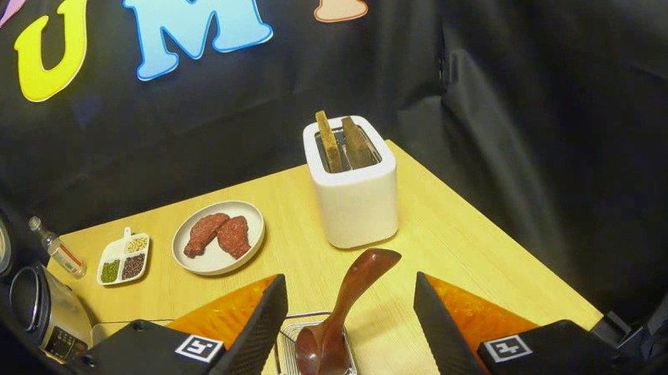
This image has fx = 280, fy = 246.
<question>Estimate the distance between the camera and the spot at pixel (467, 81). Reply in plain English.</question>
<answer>69cm, roughly.</answer>
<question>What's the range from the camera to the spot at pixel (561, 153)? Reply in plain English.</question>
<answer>Roughly 53cm.</answer>
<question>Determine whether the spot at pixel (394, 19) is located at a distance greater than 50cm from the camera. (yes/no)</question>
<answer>Yes.</answer>
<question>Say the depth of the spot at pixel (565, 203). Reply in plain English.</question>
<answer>56cm, roughly.</answer>
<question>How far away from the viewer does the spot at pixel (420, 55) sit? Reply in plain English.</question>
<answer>71cm, roughly.</answer>
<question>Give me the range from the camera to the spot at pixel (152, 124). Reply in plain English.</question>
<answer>It's 55cm away.</answer>
